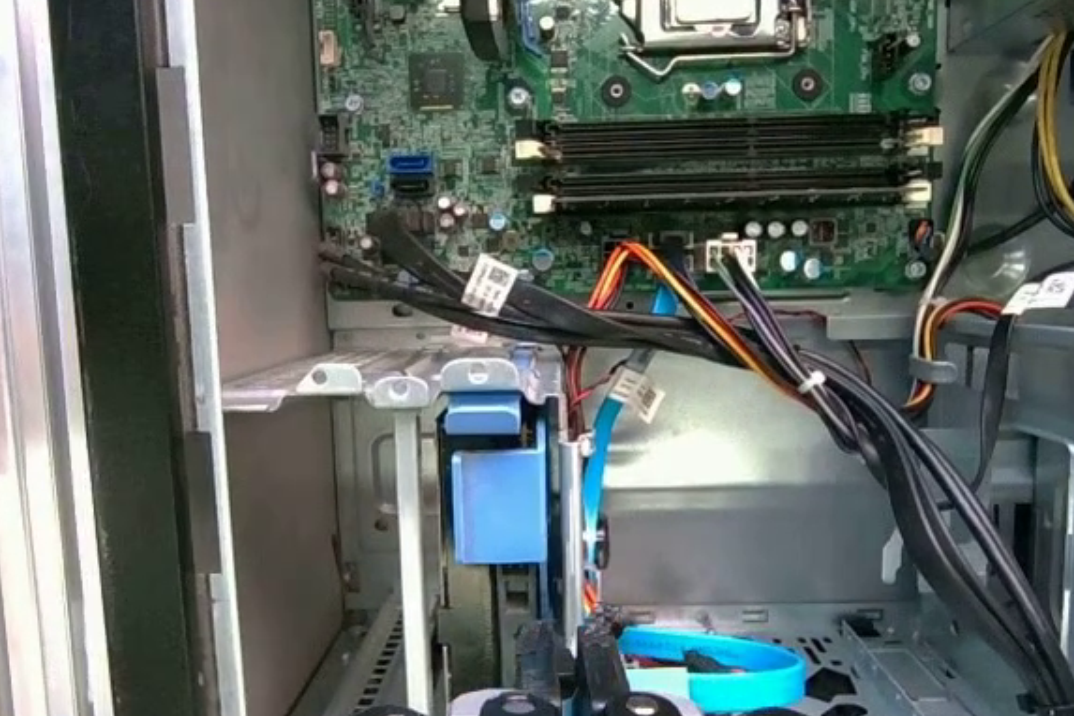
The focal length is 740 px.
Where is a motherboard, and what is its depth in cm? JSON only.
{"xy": [555, 81], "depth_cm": 29.3}
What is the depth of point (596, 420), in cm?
26.7
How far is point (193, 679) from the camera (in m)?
0.160
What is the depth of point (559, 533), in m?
0.183
